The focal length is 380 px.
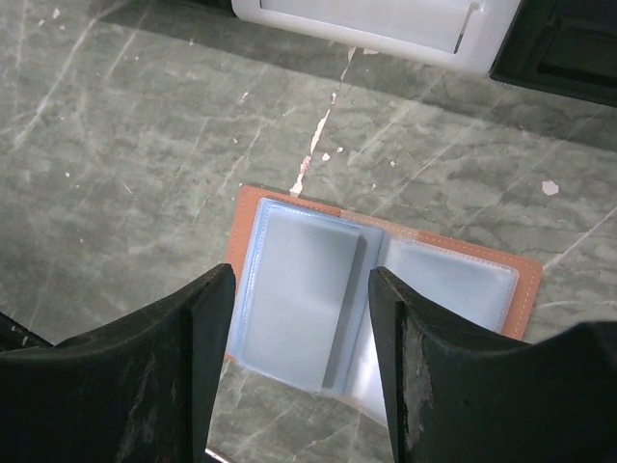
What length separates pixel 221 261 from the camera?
0.227 m

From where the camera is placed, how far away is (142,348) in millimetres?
75

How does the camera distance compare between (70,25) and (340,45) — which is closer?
(340,45)

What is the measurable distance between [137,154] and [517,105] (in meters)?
0.216

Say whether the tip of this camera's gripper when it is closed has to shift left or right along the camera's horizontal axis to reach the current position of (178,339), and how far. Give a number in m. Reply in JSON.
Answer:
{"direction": "left", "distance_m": 0.030}

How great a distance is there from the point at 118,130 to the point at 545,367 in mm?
258

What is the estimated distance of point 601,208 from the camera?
0.176 meters

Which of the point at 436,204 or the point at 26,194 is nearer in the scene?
the point at 436,204

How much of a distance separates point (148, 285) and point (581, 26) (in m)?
0.252

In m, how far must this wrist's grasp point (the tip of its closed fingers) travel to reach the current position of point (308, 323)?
0.065

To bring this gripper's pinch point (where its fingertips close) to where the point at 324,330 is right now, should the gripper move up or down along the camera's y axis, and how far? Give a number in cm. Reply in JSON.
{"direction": "down", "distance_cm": 3.8}

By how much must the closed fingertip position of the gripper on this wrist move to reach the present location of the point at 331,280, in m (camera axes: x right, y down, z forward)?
(0.011, 0.011, 0.054)

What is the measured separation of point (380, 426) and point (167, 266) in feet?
0.518

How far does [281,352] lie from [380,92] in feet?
0.489

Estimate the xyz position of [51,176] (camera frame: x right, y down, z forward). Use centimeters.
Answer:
(-17.8, -3.6, 25.3)

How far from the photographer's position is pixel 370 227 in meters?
0.203

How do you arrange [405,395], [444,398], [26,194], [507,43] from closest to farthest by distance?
[444,398] → [405,395] → [507,43] → [26,194]

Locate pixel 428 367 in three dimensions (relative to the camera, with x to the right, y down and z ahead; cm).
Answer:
(2.1, 2.6, 7.1)

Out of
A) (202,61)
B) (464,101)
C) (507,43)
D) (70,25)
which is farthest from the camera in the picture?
(70,25)

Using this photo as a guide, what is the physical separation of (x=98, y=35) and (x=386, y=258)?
223 mm

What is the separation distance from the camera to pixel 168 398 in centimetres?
8.3

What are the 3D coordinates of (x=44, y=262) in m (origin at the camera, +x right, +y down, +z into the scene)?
(-0.188, 0.024, 0.261)

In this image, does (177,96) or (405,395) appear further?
(177,96)

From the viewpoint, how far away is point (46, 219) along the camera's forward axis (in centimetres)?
25.7

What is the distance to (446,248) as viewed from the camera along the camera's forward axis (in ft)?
0.636

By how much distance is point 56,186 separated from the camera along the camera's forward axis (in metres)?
0.252

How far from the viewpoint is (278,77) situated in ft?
0.686
